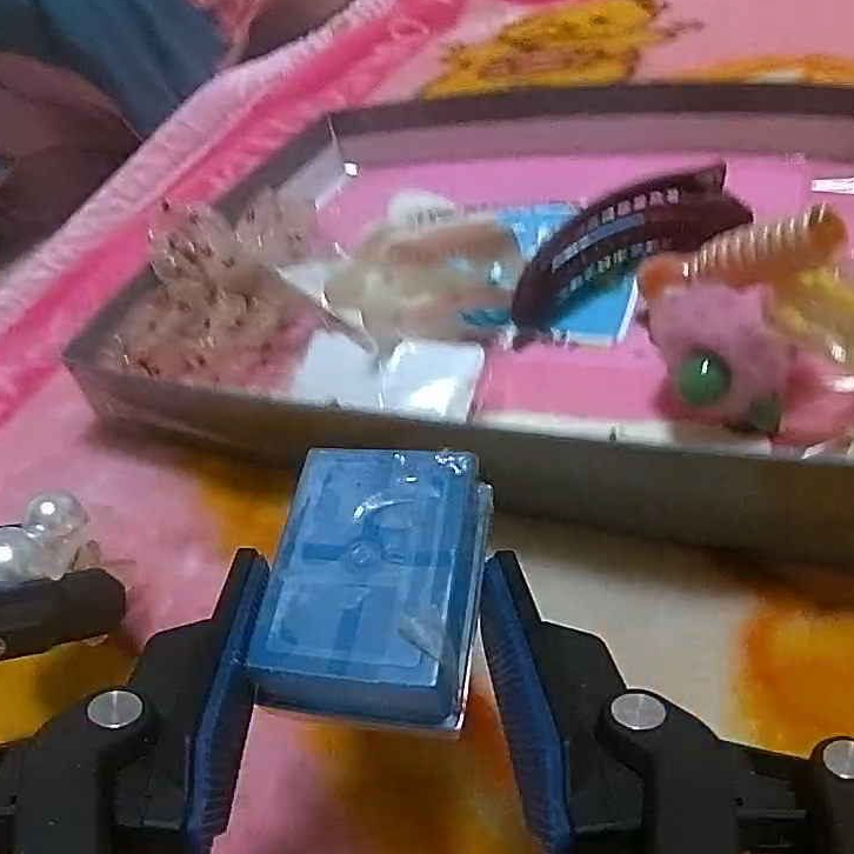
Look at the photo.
The breadth of the small blue box at (371, 600) is about 3 cm.
